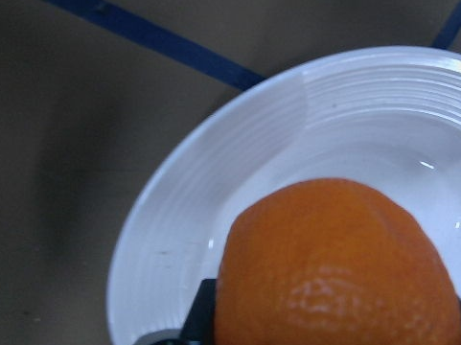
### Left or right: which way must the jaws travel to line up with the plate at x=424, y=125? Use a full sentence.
To reach the plate, the hand has to go right.

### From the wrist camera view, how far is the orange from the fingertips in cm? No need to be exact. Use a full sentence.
Distance from the claw tips to the orange is estimated at 6 centimetres.

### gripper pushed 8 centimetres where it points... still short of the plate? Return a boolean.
False

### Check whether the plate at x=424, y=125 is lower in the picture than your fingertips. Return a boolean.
False.

